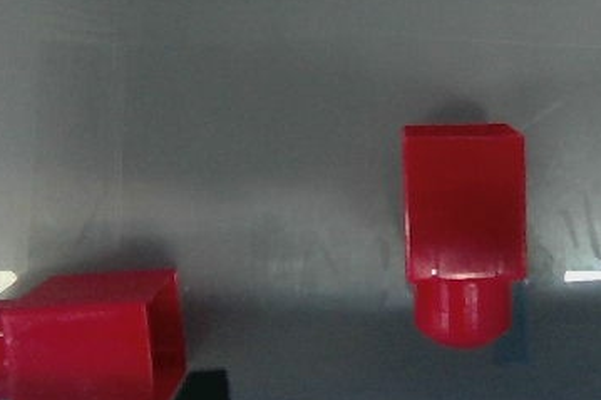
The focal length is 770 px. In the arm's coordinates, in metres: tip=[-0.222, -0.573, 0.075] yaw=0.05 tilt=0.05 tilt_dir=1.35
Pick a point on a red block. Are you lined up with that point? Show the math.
Red block: pixel (466, 248)
Spot straight below the gripper: (456, 315)
Offset right in the image ≈ 0.003 m
Offset up in the image ≈ 0.019 m
Image right, in the arm's axes = (cos(yaw), sin(yaw)) = (cos(0.05), sin(0.05)) = (0.999, 0.050)
Image up, in the arm's axes = (-sin(yaw), cos(yaw)) = (-0.050, 0.999)
Move = offset right × image right + offset up × image up = 0.003 × (0.999, 0.050) + 0.019 × (-0.050, 0.999) = (0.002, 0.019) m
New position = tip + move = (-0.222, -0.573) + (0.002, 0.019) = (-0.220, -0.554) m
Distance to move = √(0.002² + 0.019²) = 0.019 m
Lined up (within 0.02 m)? 0.019 < 0.02, so yes
